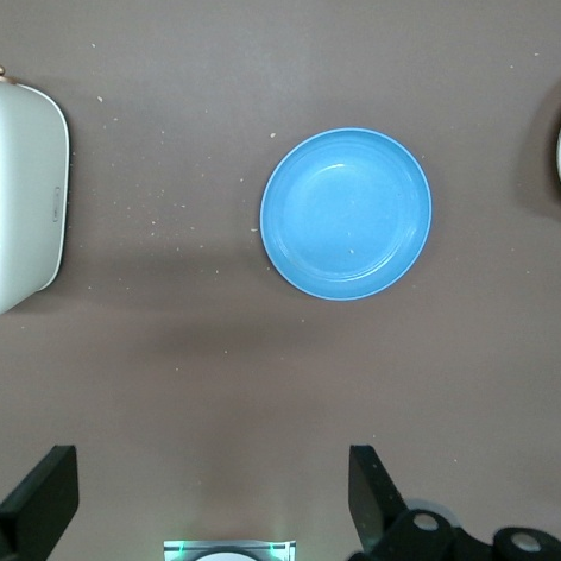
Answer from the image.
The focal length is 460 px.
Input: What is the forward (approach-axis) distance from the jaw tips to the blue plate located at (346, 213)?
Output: 39.3 centimetres.
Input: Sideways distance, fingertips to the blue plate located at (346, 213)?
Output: Right by 13.1 centimetres.
